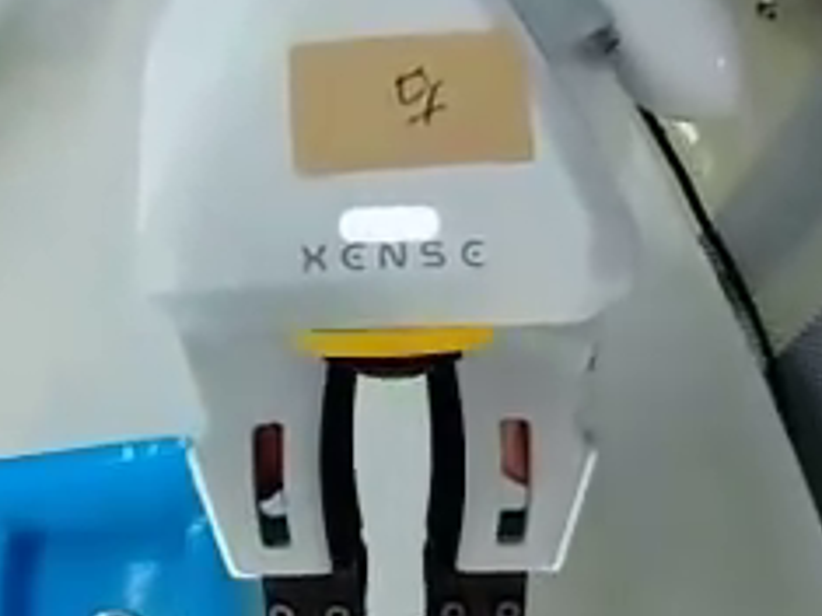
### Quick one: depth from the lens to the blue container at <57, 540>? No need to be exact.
Measured from the camera, the blue container at <57, 540> is 29cm away.

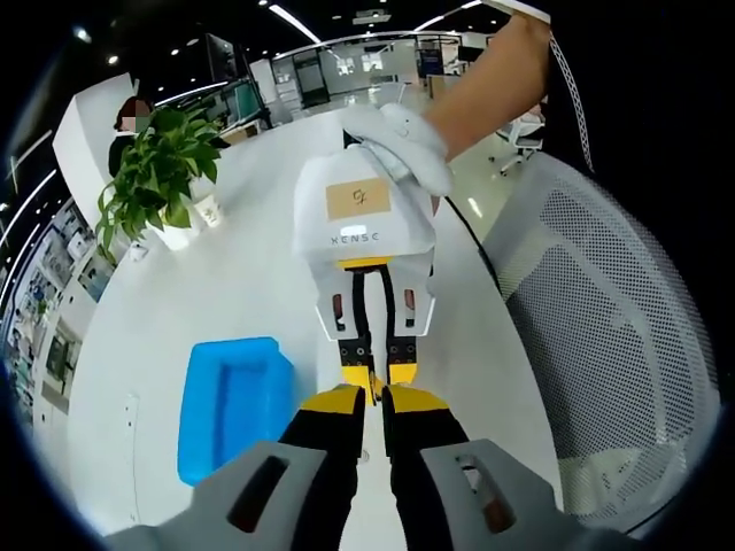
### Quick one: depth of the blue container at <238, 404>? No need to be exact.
Measured from the camera, the blue container at <238, 404> is 22cm away.

